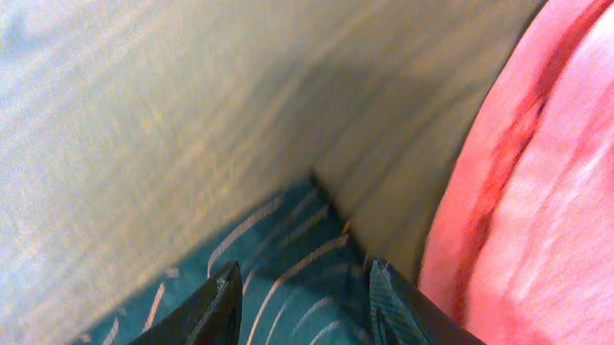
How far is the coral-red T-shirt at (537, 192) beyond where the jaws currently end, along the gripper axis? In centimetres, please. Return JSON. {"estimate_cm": 2.0}
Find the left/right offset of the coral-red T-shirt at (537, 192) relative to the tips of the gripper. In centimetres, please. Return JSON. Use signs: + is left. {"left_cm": -7.8}
